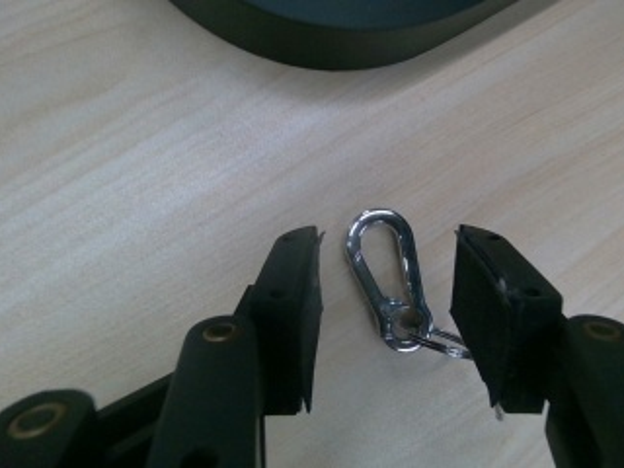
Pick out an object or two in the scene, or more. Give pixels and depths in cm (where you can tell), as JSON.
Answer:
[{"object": "small split ring", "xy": [435, 342]}, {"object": "oval tray", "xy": [344, 43], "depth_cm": 12.2}, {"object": "table", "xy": [80, 147], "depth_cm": 13.2}, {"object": "carabiner", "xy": [383, 264], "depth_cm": 14.4}]

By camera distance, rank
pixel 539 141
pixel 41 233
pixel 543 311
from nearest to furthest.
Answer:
1. pixel 543 311
2. pixel 41 233
3. pixel 539 141

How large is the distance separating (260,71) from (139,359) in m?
0.10

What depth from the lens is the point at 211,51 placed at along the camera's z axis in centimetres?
13.7

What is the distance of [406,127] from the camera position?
0.14 metres

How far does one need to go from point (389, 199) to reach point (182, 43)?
8.3 centimetres

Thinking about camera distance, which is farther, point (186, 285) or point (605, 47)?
point (605, 47)

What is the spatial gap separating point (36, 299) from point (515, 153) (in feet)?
0.54

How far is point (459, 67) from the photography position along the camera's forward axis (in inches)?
5.85

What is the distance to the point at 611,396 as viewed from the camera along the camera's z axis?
0.170ft

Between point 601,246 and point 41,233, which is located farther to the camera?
point 601,246

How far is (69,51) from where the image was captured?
0.433ft

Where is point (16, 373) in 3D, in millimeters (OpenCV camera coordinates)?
(-85, 40, 129)

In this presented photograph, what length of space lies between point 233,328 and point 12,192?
0.10 m

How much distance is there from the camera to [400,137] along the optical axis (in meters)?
0.14

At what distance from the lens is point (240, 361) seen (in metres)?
0.06

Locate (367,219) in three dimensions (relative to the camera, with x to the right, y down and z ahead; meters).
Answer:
(0.019, -0.005, 0.142)

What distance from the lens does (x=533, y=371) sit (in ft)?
0.24
